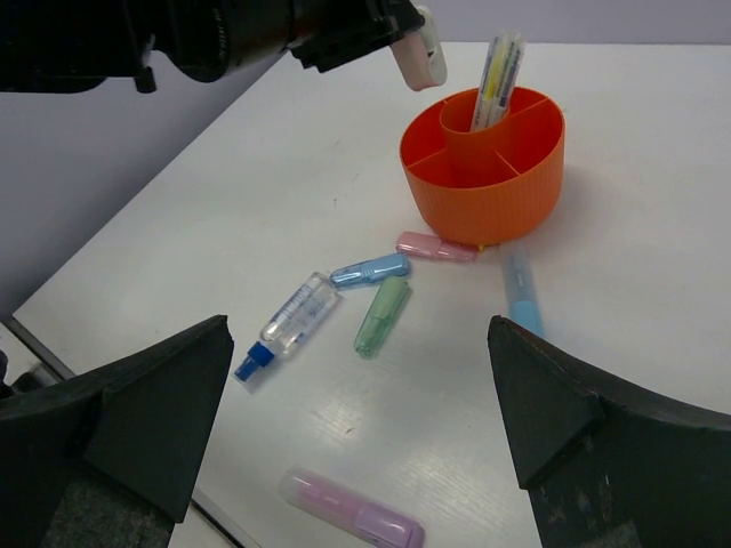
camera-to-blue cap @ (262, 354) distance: 0.426m
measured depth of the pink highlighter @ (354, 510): 0.334m
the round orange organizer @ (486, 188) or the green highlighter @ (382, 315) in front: the round orange organizer
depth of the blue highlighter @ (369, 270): 0.459m
